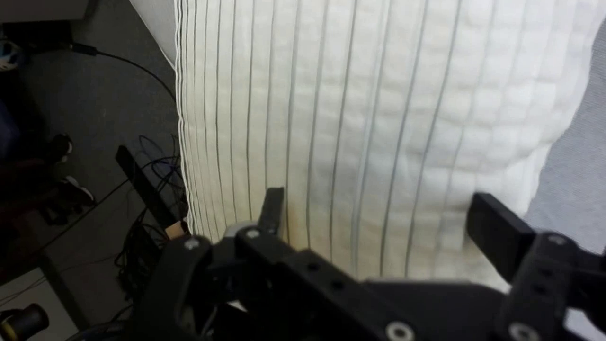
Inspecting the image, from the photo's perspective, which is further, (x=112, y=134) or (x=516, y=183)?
(x=112, y=134)

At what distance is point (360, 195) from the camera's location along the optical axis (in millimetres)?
166

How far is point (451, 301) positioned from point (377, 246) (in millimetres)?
83

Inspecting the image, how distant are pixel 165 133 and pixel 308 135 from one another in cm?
131.5

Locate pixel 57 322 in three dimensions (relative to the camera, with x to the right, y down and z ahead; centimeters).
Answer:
(-166.9, 101.8, 234.1)

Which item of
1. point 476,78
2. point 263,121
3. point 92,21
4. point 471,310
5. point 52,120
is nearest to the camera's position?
point 471,310

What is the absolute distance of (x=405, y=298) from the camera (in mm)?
89

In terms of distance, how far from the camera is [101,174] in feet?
5.84

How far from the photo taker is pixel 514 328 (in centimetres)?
7.0

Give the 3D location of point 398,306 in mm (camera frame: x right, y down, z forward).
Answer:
(23, 33, 86)

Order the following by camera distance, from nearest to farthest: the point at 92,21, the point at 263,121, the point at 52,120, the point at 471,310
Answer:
the point at 471,310
the point at 263,121
the point at 92,21
the point at 52,120

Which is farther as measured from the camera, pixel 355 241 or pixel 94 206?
pixel 94 206

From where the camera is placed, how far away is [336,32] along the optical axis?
152mm

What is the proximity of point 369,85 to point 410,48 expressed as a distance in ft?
0.07

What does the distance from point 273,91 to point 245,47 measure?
2.8 centimetres

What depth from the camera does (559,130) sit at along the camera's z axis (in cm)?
15.8

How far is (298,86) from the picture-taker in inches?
6.50

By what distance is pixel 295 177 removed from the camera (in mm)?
178

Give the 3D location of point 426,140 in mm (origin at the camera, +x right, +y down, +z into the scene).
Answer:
(52, -13, 151)

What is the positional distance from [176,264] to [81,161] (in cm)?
208.7

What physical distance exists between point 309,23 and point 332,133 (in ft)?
0.16

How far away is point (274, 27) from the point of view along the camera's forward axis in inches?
6.46
